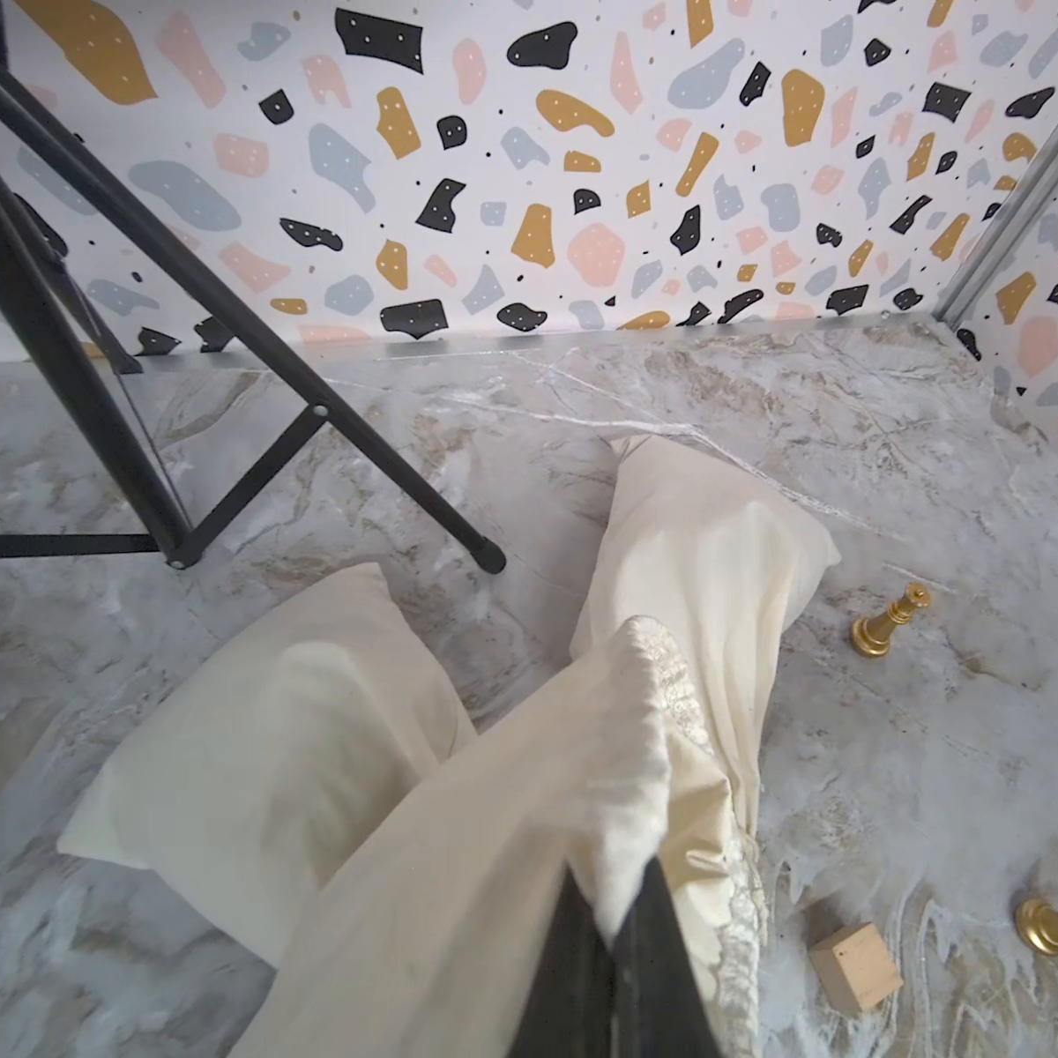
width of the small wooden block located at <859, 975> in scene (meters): 0.039
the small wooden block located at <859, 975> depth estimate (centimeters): 30.5
